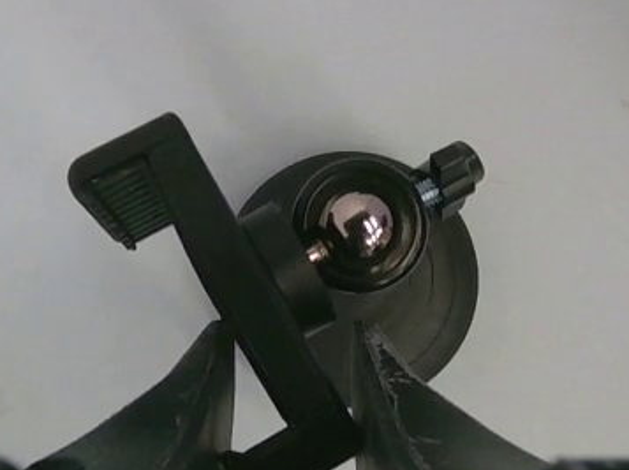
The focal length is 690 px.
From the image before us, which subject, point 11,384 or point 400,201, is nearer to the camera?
point 400,201

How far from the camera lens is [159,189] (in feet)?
0.45

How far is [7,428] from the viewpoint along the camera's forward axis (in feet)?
1.10

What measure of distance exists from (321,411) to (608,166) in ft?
0.80

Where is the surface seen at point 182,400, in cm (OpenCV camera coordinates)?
(-2.0, 2.5, 10.4)

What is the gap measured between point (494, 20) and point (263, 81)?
112 mm

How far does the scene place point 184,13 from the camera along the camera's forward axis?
0.34m

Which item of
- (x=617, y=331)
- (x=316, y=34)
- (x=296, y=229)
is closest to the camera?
(x=296, y=229)

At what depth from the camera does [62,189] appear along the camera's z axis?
343 mm

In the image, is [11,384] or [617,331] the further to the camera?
[11,384]

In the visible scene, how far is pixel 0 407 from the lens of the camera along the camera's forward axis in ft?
1.10

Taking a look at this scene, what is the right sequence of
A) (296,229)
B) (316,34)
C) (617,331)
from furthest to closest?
1. (316,34)
2. (617,331)
3. (296,229)

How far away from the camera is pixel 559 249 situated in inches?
12.30

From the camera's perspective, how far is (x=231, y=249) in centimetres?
13.0

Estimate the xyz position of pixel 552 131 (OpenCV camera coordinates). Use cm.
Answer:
(10.9, -4.7, 31.7)

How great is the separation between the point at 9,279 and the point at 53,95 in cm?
9.5

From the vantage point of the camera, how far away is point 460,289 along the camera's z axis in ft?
0.99

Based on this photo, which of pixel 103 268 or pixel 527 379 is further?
pixel 103 268

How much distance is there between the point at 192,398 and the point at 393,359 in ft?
0.13

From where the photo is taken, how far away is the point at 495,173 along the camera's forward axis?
31.9 cm

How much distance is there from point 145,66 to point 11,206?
0.10 m

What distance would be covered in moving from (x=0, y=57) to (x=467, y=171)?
0.946 ft

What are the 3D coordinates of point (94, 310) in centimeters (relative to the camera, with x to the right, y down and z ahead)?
(-10.8, 3.7, 33.6)
